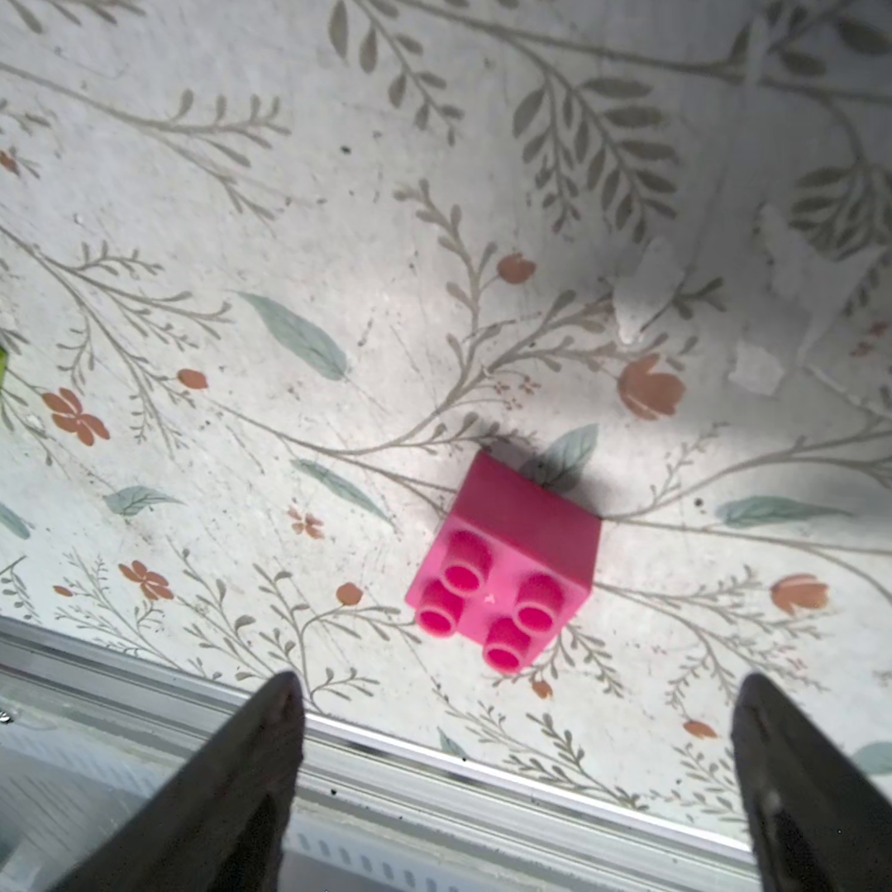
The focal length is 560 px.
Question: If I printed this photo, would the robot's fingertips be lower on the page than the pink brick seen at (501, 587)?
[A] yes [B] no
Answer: A

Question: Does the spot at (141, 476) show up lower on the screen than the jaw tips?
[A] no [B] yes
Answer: A

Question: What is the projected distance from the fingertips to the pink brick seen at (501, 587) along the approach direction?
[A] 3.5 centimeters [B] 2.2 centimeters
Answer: B

